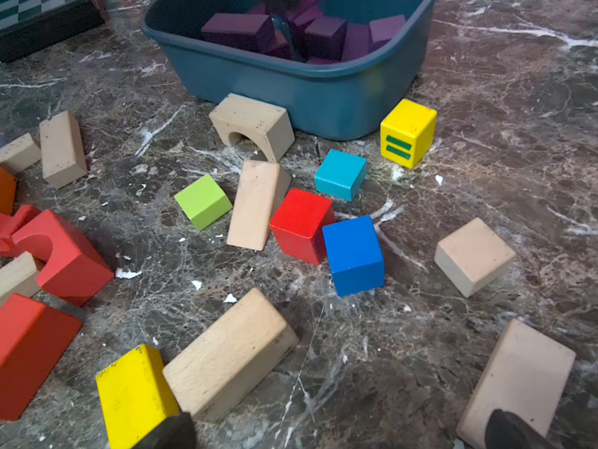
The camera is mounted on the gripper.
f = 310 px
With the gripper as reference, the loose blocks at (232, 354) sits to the left.
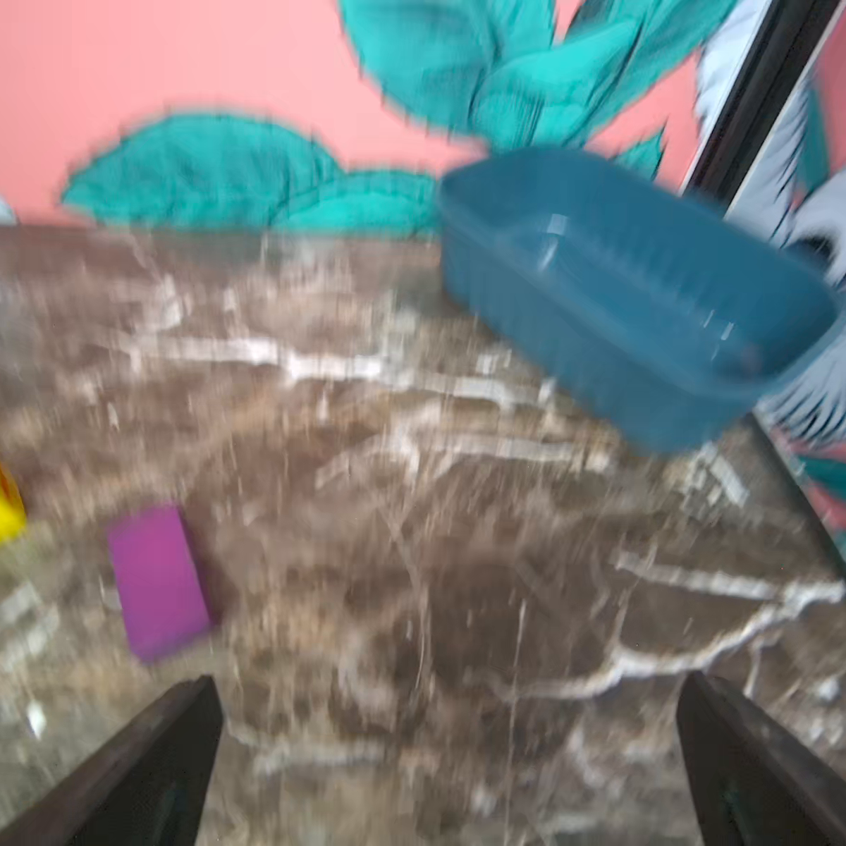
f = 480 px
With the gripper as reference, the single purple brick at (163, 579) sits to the left.
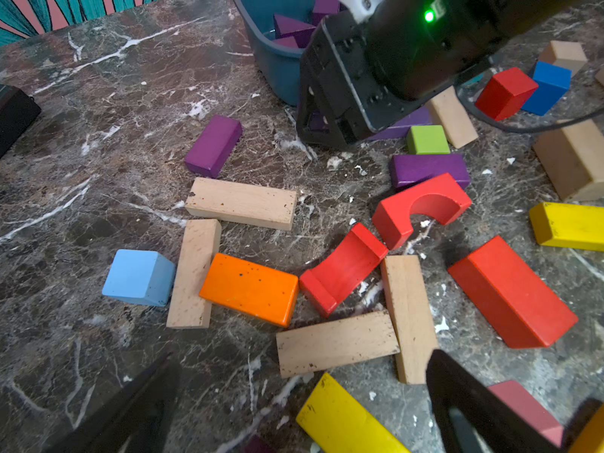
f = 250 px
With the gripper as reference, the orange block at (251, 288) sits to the left.
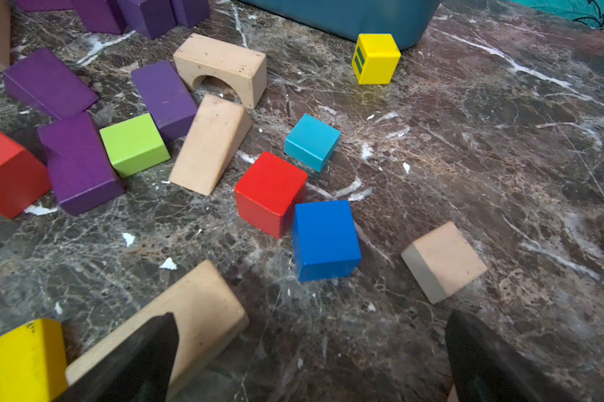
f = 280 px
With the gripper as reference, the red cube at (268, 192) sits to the left.
